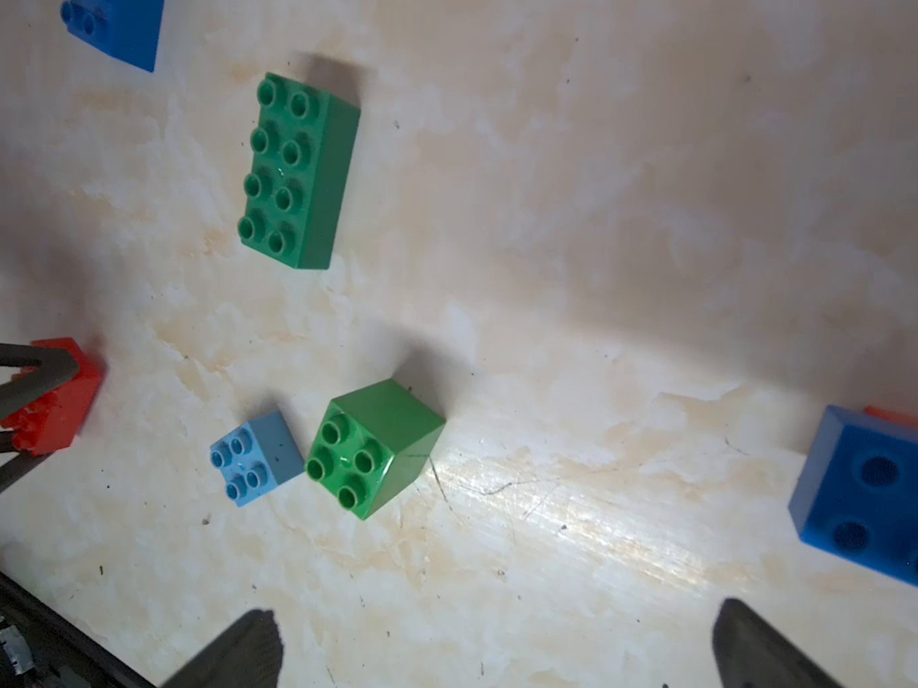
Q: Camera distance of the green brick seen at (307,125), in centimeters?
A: 17.2 cm
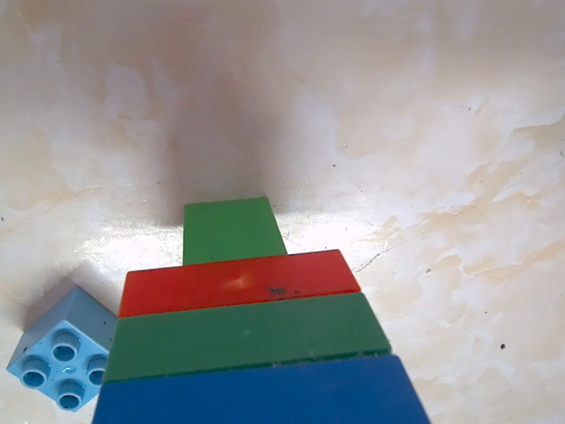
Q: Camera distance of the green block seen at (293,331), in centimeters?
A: 9.9 cm
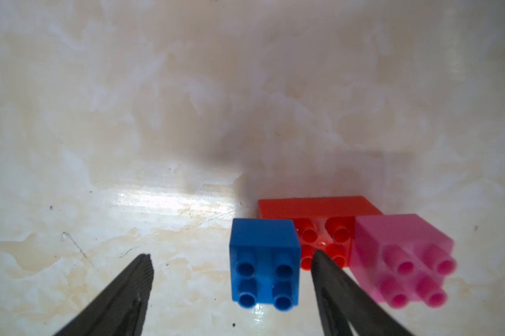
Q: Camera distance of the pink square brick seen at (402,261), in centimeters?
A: 8.3 cm
